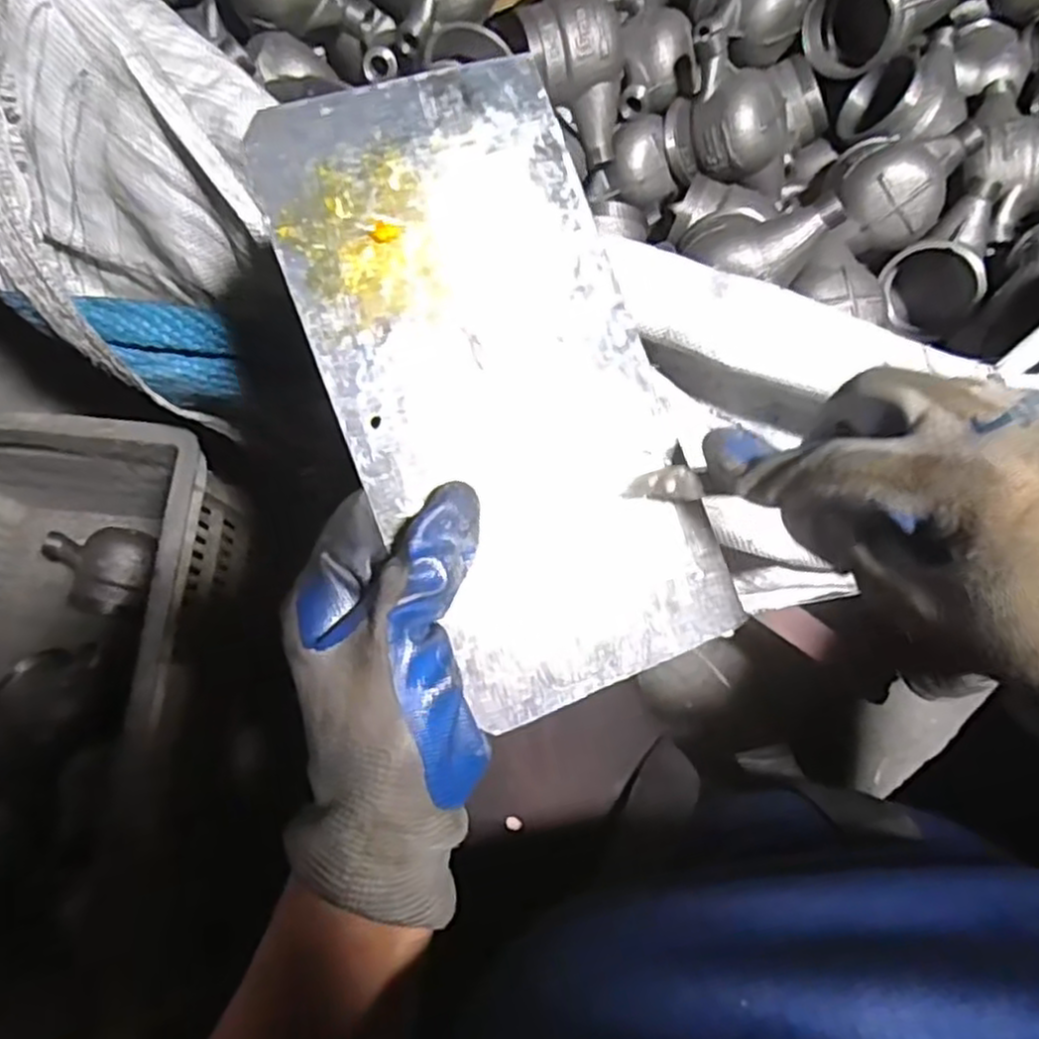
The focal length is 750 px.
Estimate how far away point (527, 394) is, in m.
0.273
